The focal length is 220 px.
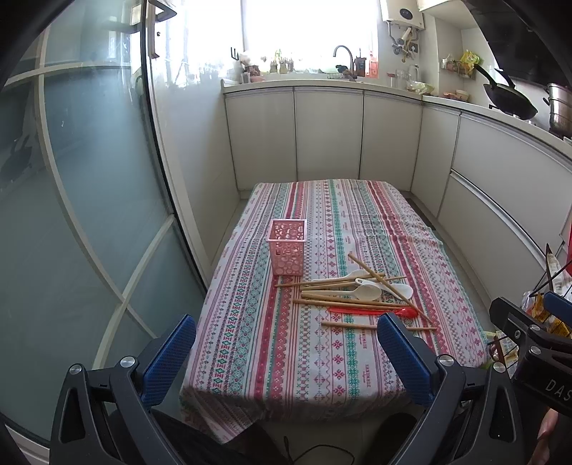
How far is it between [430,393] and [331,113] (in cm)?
134.4

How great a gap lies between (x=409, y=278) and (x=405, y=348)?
17.48 inches

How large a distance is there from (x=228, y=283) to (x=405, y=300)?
0.383m

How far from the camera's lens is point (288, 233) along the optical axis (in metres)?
0.478

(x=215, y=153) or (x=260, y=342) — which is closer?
(x=260, y=342)

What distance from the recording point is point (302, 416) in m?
0.329

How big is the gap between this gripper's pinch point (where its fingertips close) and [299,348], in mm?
260

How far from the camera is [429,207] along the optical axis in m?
1.133

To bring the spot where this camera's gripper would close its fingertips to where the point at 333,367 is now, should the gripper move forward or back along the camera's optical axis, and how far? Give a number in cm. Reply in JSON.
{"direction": "forward", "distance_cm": 19.1}

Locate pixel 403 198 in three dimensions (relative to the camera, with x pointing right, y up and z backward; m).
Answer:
(0.452, 0.206, -0.761)

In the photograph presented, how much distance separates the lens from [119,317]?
25.3 cm

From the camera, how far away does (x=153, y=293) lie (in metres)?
0.380

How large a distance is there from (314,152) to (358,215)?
0.750m

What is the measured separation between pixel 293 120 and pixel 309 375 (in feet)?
4.100

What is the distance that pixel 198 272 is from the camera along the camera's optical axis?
0.597m

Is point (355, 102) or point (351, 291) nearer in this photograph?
point (351, 291)

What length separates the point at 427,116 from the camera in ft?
3.126

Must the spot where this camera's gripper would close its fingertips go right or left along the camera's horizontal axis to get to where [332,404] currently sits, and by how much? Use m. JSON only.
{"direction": "right", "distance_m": 0.072}

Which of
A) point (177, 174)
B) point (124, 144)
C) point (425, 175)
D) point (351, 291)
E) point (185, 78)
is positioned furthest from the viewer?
point (425, 175)

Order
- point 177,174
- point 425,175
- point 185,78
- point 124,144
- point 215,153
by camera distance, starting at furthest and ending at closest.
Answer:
point 425,175, point 215,153, point 185,78, point 177,174, point 124,144

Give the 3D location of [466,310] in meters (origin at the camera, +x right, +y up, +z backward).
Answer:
(0.407, -0.134, -0.366)

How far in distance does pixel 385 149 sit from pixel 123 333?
1.492 m

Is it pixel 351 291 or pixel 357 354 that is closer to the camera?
pixel 357 354

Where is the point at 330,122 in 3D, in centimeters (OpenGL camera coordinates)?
(25.0, 75.2, -111.4)

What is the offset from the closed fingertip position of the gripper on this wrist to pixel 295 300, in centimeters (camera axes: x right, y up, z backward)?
(1.6, -6.2, -29.9)

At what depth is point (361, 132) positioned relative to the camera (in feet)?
3.733

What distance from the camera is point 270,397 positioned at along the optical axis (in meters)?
0.289
